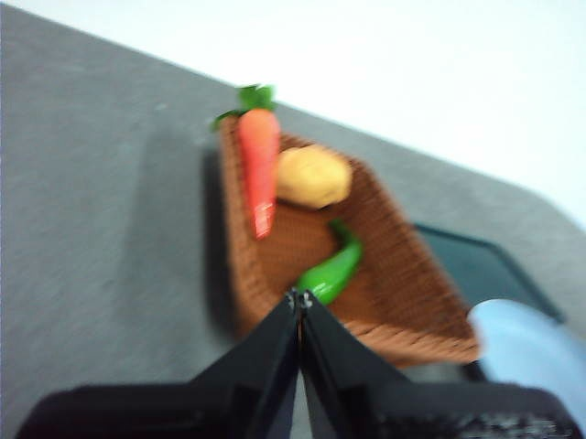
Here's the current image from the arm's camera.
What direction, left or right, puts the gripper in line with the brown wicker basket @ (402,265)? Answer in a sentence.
With respect to the fingers, the brown wicker basket @ (402,265) is located on the right.

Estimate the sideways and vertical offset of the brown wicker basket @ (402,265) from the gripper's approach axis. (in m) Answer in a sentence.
In the gripper frame, pointing the fingers straight at the brown wicker basket @ (402,265) calls for a shift of 0.095 meters to the right and 0.103 meters down.

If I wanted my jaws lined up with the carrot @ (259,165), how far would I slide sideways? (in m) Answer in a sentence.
Lining my fingers up with the carrot @ (259,165) takes a sideways move of 0.038 meters to the left.

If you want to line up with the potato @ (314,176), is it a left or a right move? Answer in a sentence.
From the hand's current position, the potato @ (314,176) is to the right.

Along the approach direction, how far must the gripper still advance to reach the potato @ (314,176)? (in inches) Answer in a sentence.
Along the tool axis, the potato @ (314,176) sits beyond the tool tip by 11.7 inches.

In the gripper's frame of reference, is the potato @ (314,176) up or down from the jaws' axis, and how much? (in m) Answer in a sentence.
The up/down move of the end effector in its own frame that lines it up with the potato @ (314,176) is 0.035 meters down.

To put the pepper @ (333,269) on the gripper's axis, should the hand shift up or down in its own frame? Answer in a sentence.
In the gripper's own frame, the vertical direction toward the pepper @ (333,269) is down.

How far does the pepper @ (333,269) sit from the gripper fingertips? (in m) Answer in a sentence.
Measured from the fingertips, the pepper @ (333,269) is 0.198 meters away.

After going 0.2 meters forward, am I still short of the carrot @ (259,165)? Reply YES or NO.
YES

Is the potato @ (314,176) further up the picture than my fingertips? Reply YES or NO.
YES.

